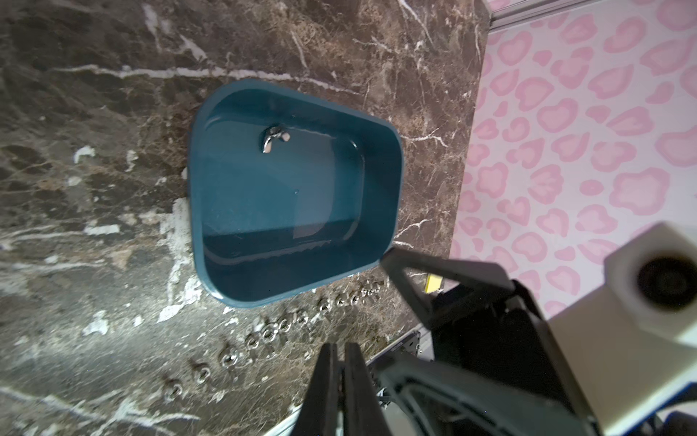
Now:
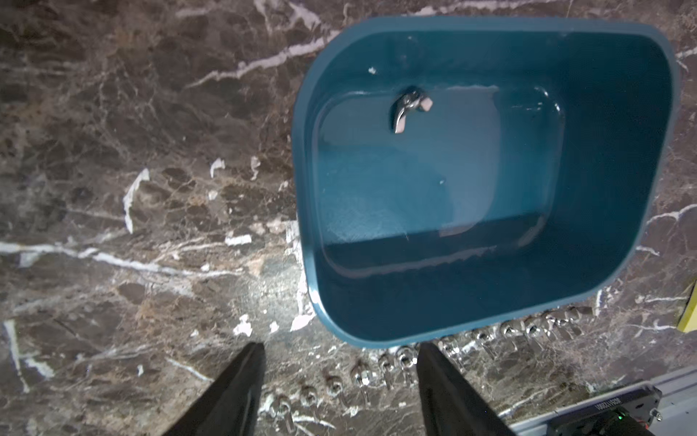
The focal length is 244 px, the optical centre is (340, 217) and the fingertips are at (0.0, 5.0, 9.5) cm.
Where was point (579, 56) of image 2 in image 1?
[365, 130]
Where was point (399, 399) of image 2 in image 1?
[262, 373]
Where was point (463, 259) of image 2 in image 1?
[310, 249]
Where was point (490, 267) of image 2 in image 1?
[327, 253]
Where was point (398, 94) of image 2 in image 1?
[266, 126]
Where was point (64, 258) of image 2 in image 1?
out of view
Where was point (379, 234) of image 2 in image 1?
[248, 229]
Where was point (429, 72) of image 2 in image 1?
[288, 116]
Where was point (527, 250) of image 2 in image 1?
[348, 242]
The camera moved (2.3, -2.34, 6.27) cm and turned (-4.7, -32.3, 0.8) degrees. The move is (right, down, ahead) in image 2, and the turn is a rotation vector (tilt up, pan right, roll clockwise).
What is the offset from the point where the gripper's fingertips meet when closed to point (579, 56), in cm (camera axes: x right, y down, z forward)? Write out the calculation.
Match in image 1: (365, 130)
Lens distortion: small
Without the rotation = (365, 130) rotated by (4.7, 32.3, -0.8) degrees = (535, 77)
Parallax in x = 535 - 579 = -44 px
Pixels from centre = 535 - 340 = 195 px
Depth = (focal length * move right - pixels from centre * move ahead) / parallax = (244 * 2.3 - 195 * 6.27) / (-44) = (561.2 - 1222.65) / (-44) = -661.45 / (-44) = 15.0 cm
Right of the camera ≈ 14.8 cm
Down from the camera ≈ -9.3 cm
From the fingertips = (right, down, depth) - fingertips = (14.8, -9.3, 15.0) - (0.0, 5.0, 9.5) = (14.8, -14.3, 5.5) cm
Would the fingertips close on that exact spot? no
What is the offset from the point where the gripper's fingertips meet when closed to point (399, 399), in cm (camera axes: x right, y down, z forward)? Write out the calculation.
Match in image 1: (262, 373)
Lens distortion: small
Without the rotation = (262, 373) rotated by (4.7, 32.3, -0.8) degrees = (406, 344)
Parallax in y = 344 - 399 = -55 px
Pixels from centre = 344 - 217 = 127 px
Depth = (focal length * move down - pixels from centre * move ahead) / parallax = (244 * (-2.34) - 127 * 6.27) / (-55) = (-570.96 - 796.29) / (-55) = -1367.25 / (-55) = 24.9 cm
Right of the camera ≈ 6.1 cm
Down from the camera ≈ 17.4 cm
From the fingertips = (right, down, depth) - fingertips = (6.1, 17.4, 24.9) - (0.0, 5.0, 9.5) = (6.1, 12.4, 15.4) cm
Would the fingertips close on that exact spot? no
